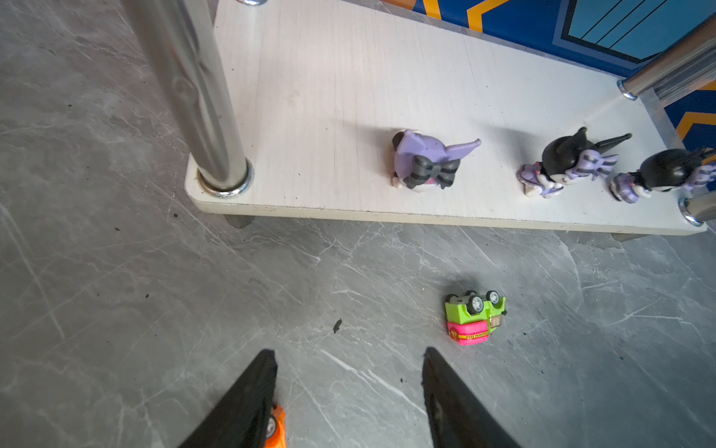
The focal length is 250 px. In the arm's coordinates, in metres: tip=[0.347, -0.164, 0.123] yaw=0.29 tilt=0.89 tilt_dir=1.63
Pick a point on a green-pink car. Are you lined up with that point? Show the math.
Green-pink car: pixel (474, 316)
Spot straight below the gripper: (307, 347)
Offset right in the picture ≈ 0.135 m
Offset up in the picture ≈ 0.020 m
Picture right, in the arm's axes = (cos(yaw), sin(yaw)) = (cos(0.29), sin(0.29)) = (0.958, 0.286)
Picture up, in the arm's axes = (-sin(yaw), cos(yaw)) = (-0.286, 0.958)
Move = offset right · picture right + offset up · picture up = 0.135 · (0.958, 0.286) + 0.020 · (-0.286, 0.958) = (0.124, 0.058) m
New position = tip + move = (0.347, -0.164) + (0.124, 0.058) = (0.471, -0.106) m
Length of the move = √(0.124² + 0.058²) = 0.137 m
Lined up (within 0.02 m)? 0.137 ≥ 0.02, so no
